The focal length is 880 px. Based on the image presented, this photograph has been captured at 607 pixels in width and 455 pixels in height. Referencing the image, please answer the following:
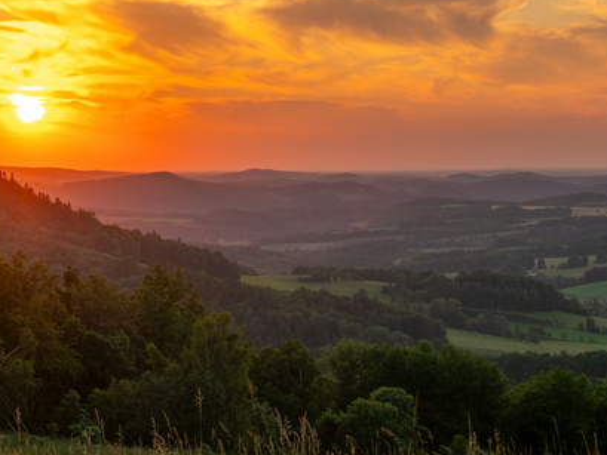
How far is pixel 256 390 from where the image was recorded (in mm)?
66111

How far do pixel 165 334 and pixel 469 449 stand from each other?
65659mm

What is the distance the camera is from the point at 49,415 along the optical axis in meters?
59.9

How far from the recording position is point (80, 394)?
6521 cm

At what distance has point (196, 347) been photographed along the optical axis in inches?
2145

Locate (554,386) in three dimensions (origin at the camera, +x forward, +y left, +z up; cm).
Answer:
(5861, -1629, -1043)

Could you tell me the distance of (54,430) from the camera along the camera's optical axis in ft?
169

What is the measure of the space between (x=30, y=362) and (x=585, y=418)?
35.2 meters

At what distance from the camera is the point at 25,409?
2236 inches

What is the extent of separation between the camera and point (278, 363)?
72560 mm

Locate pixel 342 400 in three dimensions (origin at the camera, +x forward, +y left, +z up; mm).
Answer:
(66311, -2773, -13050)

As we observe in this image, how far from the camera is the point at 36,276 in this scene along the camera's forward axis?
228 feet

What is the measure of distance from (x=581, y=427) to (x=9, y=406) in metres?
34.5

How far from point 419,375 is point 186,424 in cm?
1894

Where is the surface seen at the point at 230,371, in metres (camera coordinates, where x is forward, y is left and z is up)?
(55.24, 4.66, -9.08)

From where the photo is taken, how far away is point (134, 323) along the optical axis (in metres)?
72.9
